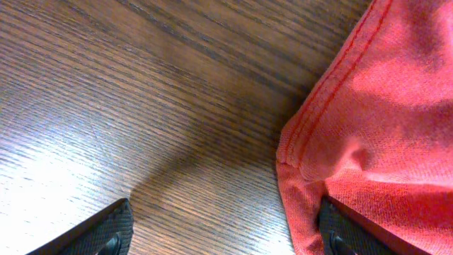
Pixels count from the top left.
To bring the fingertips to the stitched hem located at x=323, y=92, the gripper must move 3.8 cm right, 4.6 cm up and 1.4 cm forward.
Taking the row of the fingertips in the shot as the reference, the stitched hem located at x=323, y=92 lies above it.
